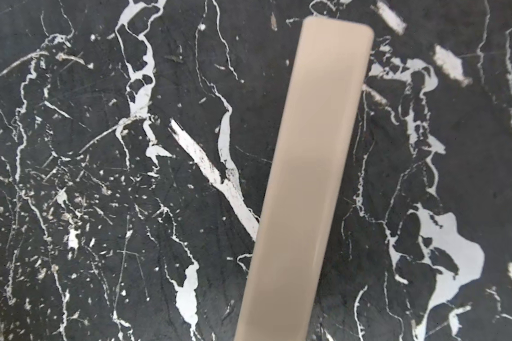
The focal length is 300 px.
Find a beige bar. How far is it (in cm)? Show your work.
Location: (330, 65)
Endpoints: (264, 202), (332, 217)
Apparent size = √((332 − 264)² + (217 − 202)²) = 70 px
Real size ≈ 2.6 cm
Depth = focal length × real size ÷ apparent size = 300 × 2.6 ÷ 70 = 11.1 cm
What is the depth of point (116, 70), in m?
0.160
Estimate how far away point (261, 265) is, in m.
0.113
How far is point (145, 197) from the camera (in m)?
0.155
